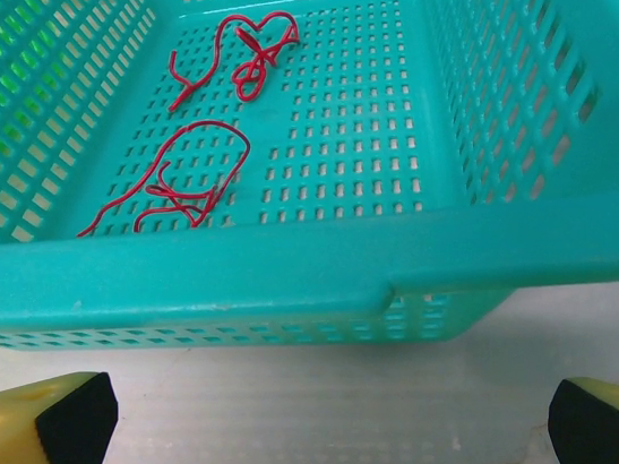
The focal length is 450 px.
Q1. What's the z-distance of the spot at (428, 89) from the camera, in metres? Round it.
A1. roughly 0.24 metres

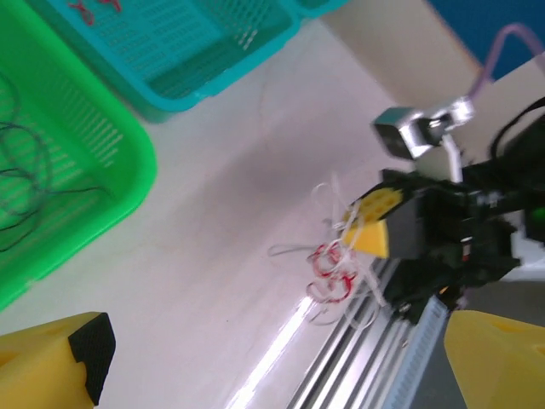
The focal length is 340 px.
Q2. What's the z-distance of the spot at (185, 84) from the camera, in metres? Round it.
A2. roughly 0.46 metres

